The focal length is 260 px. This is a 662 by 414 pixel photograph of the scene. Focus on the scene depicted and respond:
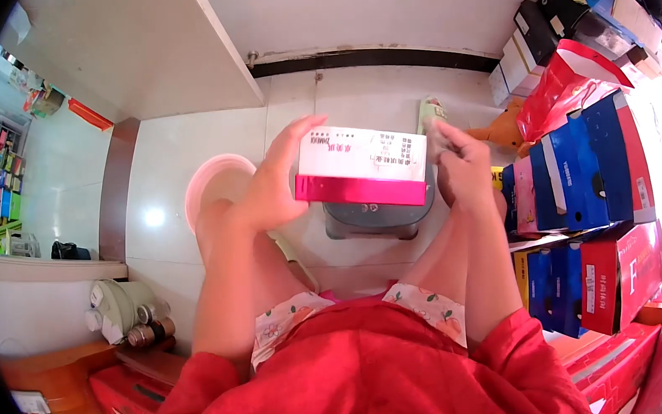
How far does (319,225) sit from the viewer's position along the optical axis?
868mm

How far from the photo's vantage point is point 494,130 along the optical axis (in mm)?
692

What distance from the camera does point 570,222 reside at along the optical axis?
0.34 metres

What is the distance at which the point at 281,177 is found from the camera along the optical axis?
0.899 ft

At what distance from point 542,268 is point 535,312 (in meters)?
0.13

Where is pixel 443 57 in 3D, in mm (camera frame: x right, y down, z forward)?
(463, -639, 876)

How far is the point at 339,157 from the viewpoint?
305 millimetres

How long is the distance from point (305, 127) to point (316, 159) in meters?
0.05

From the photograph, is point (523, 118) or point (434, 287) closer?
point (434, 287)

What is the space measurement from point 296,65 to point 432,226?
824 millimetres

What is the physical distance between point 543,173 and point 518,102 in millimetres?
438

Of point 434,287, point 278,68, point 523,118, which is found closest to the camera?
point 434,287

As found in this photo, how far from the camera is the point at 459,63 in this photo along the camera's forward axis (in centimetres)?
89.4

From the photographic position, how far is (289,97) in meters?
0.99

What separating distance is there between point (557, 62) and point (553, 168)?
290mm

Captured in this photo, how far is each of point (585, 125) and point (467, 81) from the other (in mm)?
821

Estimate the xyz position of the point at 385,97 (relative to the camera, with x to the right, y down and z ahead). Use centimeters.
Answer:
(20.3, -42.1, 90.2)

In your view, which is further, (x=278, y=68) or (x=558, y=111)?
(x=278, y=68)

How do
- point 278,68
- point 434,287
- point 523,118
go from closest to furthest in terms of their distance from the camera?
point 434,287 < point 523,118 < point 278,68

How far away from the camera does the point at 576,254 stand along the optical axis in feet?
1.05

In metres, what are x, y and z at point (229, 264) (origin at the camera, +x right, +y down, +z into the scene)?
(-0.121, 0.068, 0.281)

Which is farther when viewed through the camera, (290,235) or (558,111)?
(290,235)

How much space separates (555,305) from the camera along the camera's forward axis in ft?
1.24
